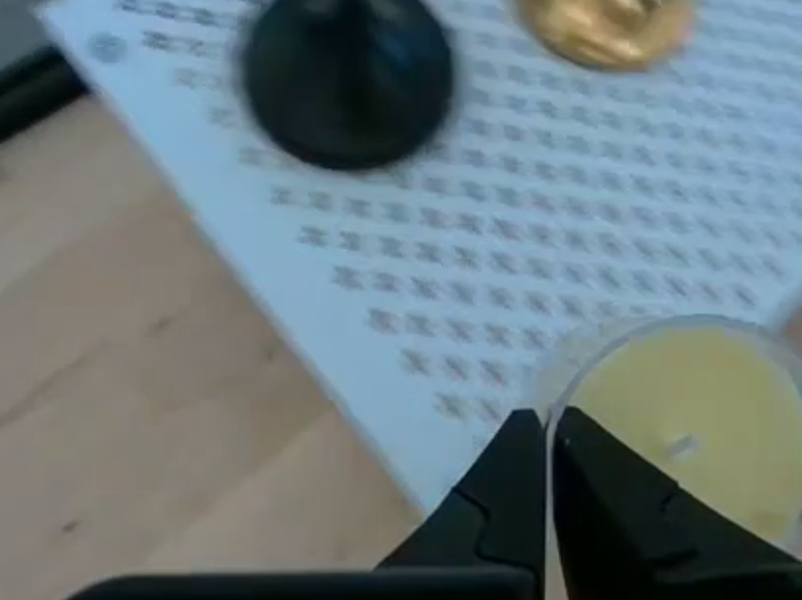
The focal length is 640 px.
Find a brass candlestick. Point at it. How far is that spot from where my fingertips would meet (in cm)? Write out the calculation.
Where the fingertips would meet: at (536, 431), depth ≈ 11.0 cm
Brass candlestick: at (604, 10), depth ≈ 21.1 cm
Ahead = object depth − fingertip depth = 21.1 − 11.0 = 10.1 cm
Right of the fingertips ≈ 3.2 cm
Down from the fingertips ≈ -12.3 cm
Straight-line distance = √(ahead² + right² + down²) = √(10.1² + 3.2² + (-12.3)²) = 16.2 cm
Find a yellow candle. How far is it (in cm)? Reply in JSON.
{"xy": [697, 400], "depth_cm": 12.2}
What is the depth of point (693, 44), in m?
0.228
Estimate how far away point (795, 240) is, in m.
0.214
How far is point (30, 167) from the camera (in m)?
0.310
